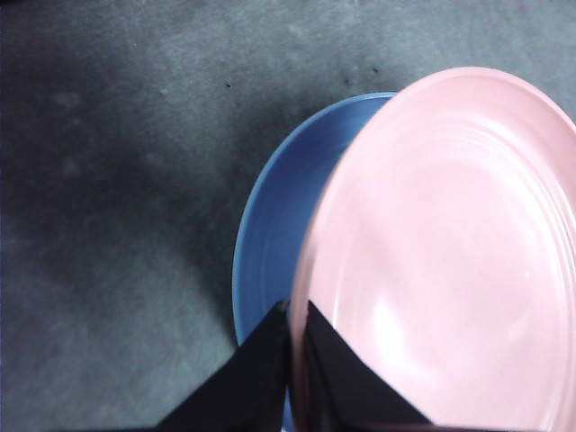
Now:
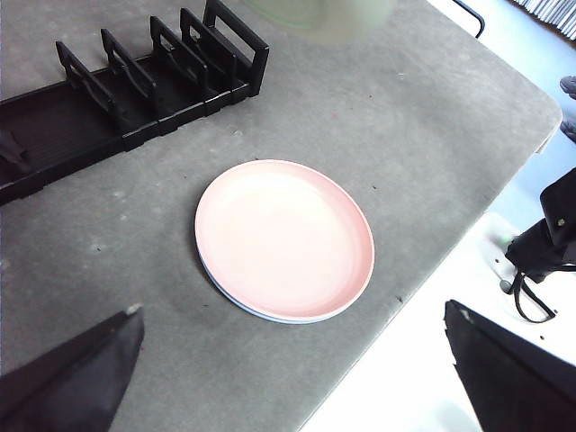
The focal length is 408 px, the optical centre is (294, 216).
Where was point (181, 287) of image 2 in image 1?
[181, 361]
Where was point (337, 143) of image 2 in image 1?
[516, 69]
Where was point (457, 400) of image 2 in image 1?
out of view
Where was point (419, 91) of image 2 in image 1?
out of view
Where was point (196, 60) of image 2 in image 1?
out of view
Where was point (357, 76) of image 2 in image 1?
out of view
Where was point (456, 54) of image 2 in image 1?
out of view
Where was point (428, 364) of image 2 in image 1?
out of view
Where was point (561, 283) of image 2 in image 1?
out of view
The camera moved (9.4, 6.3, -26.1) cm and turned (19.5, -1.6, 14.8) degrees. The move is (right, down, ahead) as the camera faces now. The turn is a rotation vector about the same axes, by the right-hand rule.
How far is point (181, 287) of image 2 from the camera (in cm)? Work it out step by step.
Match in image 1: (181, 361)
Lens distortion: small
Corrected for the turn = (181, 361) rotated by (-19.5, 1.6, -14.8) degrees = (239, 575)
Shift in y = 575 - 287 = 288 px
Pixels from centre = 575 - 216 = 359 px
Depth = (focal length × move down - pixels from centre × move ahead) / shift = (408 × 6.3 - 359 × (-26.1)) / 288 = (2570.4 - (-9369.9)) / 288 = 11940.3 / 288 = 41.5 cm
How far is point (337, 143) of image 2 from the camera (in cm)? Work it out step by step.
Match in image 1: (516, 69)
Lens distortion: small
Corrected for the turn = (516, 69) rotated by (-19.5, 1.6, -14.8) degrees = (487, 163)
Shift in x = 487 - 337 = 150 px
Pixels from centre = 487 - 294 = 193 px
Depth = (focal length × move right - pixels from centre × move ahead) / shift = (408 × 9.4 - 193 × (-26.1)) / 150 = (3835.2 - (-5037.3)) / 150 = 8872.5 / 150 = 59.1 cm
